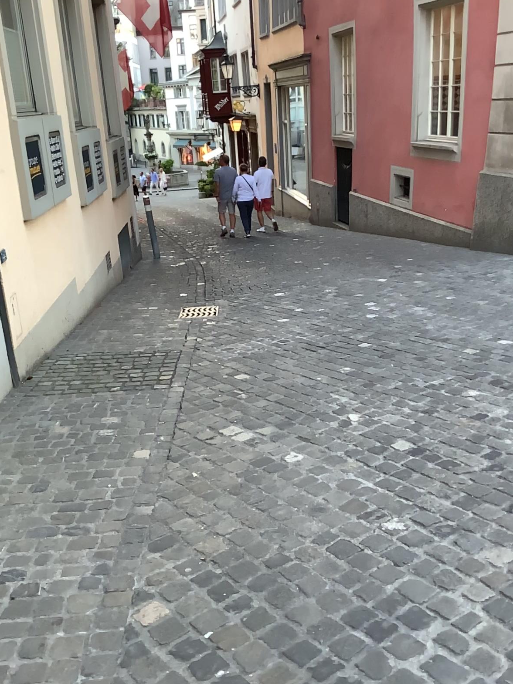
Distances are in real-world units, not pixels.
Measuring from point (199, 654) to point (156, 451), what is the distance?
5.02 ft

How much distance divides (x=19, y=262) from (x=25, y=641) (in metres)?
3.36

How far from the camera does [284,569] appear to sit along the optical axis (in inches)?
92.7

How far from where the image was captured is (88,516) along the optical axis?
2816 mm

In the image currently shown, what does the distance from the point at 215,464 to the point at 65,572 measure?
0.97 m

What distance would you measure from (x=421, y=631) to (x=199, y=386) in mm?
2593

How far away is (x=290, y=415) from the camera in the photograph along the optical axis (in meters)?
3.79

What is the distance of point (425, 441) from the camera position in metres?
3.30

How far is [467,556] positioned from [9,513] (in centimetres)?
181

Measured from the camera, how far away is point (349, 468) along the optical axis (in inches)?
122

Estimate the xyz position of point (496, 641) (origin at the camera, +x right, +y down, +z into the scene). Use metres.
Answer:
(0.67, 0.83, 1.92)

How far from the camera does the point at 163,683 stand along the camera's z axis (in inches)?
74.4

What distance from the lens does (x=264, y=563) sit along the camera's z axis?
240 centimetres

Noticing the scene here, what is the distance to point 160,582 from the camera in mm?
2343

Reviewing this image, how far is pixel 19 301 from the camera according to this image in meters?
4.96

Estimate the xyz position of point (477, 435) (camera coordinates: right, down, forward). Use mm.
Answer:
(1064, 451, 3324)

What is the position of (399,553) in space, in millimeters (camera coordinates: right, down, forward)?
(489, 725, 2383)
